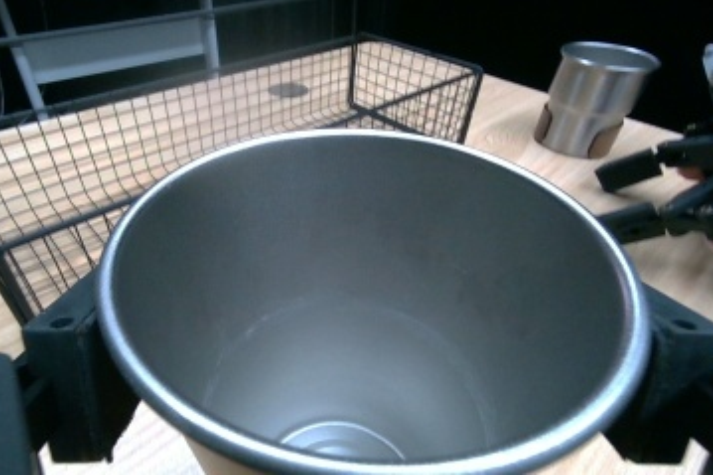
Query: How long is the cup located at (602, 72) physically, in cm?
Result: 11.1 centimetres.
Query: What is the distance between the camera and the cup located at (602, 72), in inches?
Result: 14.1 inches.
